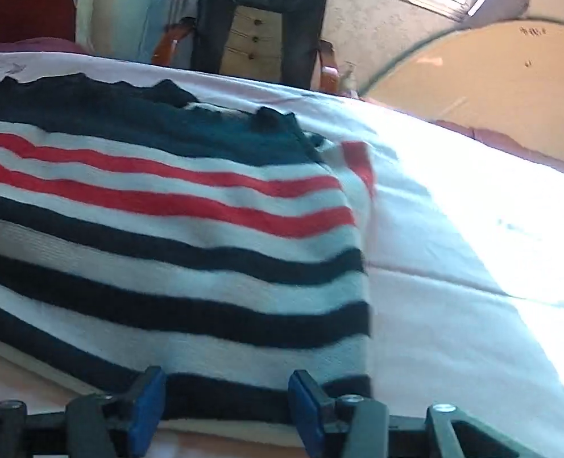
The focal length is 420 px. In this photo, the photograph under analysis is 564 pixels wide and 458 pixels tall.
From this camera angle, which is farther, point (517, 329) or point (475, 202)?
point (475, 202)

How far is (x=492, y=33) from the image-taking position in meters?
1.37

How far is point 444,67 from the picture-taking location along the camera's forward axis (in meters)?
1.49

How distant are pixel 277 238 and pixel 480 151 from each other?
0.37 metres

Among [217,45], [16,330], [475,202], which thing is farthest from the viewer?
[217,45]

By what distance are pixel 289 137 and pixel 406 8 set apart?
1446mm

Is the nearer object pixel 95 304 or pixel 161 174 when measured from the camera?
pixel 95 304

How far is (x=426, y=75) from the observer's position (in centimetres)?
152.5

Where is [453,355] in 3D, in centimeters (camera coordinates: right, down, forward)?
(9.5, 6.5, 20.9)

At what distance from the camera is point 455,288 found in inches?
10.00

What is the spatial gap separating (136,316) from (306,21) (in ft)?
4.73

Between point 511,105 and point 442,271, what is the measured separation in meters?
1.62

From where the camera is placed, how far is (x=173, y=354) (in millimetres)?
159

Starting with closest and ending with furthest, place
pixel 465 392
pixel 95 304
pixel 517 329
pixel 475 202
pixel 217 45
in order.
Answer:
pixel 95 304 → pixel 465 392 → pixel 517 329 → pixel 475 202 → pixel 217 45

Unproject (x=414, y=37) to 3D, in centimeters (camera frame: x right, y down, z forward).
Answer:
(53.1, -76.0, 149.1)

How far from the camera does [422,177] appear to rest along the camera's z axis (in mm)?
370

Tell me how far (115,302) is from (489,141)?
5.475 feet

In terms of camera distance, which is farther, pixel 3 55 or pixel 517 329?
pixel 3 55

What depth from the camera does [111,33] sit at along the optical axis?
4.908 feet

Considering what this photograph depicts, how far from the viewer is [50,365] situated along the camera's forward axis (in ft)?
0.46

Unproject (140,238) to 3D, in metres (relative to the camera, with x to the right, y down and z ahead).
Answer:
(-0.069, 0.004, 0.201)

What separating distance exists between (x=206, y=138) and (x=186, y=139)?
1.4cm

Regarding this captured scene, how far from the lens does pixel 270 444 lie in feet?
0.47
